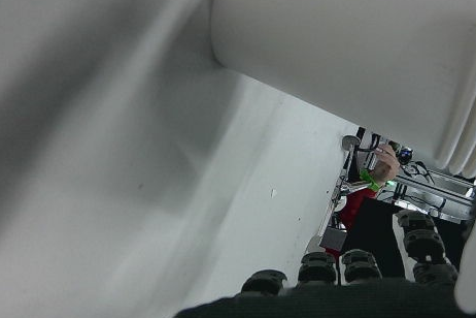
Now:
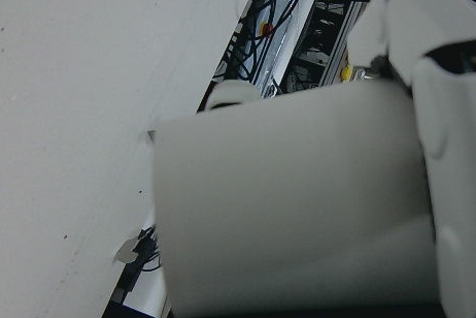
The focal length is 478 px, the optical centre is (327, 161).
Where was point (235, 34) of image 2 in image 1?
hidden
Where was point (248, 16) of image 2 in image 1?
hidden
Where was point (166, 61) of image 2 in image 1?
hidden
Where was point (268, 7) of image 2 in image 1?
hidden
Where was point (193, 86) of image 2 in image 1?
hidden
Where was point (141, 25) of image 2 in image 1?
hidden
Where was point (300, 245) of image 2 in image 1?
out of view
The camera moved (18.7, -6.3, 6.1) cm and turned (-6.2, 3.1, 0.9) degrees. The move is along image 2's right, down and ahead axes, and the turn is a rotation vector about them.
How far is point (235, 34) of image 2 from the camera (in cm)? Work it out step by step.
In image 1: hidden, so can't triangulate
Depth ≈ 79.3 cm
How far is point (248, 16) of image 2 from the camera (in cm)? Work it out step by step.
In image 1: hidden, so can't triangulate
Depth ≈ 78.5 cm
